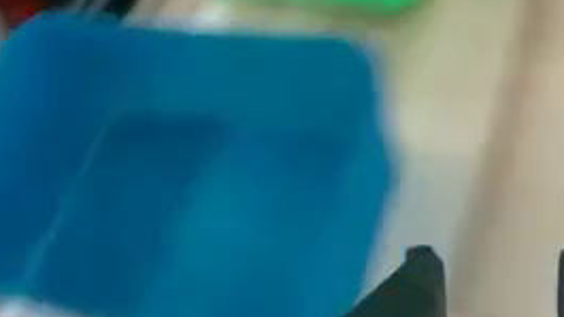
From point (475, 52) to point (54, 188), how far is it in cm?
21.9

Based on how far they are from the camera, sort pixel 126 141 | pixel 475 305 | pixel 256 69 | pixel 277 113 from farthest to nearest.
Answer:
pixel 126 141
pixel 277 113
pixel 256 69
pixel 475 305

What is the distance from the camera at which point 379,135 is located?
27.5 centimetres

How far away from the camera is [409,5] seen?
0.345m

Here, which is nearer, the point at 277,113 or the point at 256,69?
the point at 256,69

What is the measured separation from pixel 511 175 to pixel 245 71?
0.127 meters

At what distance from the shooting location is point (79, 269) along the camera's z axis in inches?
13.95

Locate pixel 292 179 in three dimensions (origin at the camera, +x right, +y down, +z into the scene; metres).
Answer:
(0.006, 0.010, 0.330)

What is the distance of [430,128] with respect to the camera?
31.4 centimetres

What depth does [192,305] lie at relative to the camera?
32.1 cm

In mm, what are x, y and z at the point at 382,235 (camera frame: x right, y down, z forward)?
(44, 33, 300)

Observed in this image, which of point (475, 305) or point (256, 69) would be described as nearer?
point (475, 305)

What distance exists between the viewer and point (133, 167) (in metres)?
0.371

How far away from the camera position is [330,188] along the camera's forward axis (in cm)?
32.0

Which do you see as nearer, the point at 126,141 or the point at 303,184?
the point at 303,184

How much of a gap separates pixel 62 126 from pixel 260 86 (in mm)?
109

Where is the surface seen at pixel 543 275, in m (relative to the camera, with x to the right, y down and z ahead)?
(0.104, 0.047, 0.262)

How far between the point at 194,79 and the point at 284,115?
0.044 metres

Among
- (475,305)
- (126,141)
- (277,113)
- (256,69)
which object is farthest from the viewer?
(126,141)

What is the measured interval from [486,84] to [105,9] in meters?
0.221

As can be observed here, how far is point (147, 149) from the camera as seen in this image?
1.221 feet

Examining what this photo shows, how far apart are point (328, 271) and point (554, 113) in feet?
0.418

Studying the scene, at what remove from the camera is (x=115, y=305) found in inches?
13.25
